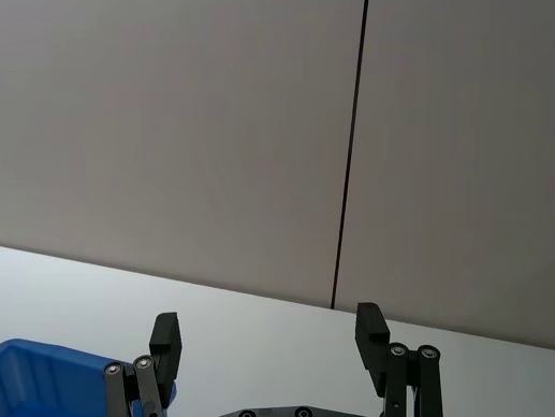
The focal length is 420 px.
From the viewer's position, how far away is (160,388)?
5.48 inches

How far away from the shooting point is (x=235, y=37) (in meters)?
0.489

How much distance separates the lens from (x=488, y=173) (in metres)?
0.469

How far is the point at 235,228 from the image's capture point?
0.581 meters

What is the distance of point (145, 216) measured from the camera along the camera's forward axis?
616 mm

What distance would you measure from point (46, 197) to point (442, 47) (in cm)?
59.7

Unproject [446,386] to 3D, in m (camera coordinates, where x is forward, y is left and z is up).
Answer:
(0.455, -0.179, -0.189)

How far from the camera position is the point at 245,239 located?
0.583 metres

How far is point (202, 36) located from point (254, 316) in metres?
0.356

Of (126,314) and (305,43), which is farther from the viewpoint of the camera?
(126,314)

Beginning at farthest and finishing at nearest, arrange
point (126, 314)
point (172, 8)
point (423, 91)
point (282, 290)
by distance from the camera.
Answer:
point (282, 290) → point (126, 314) → point (172, 8) → point (423, 91)

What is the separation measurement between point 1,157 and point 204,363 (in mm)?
473

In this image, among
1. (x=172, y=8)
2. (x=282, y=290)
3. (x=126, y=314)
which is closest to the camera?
(x=172, y=8)

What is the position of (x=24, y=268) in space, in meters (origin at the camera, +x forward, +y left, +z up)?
(0.643, 0.400, -0.094)

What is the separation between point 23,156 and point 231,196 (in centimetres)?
34.8

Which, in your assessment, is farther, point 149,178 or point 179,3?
point 149,178

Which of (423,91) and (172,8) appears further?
(172,8)

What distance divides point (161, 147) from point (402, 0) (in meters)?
0.338

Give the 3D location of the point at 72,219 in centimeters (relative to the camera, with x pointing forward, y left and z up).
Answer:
(65.7, 32.8, -1.8)

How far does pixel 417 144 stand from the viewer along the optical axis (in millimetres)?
478

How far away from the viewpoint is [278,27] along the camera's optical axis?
47.4 cm

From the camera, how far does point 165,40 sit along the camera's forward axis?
512 millimetres

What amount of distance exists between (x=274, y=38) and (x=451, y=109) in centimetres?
20.8
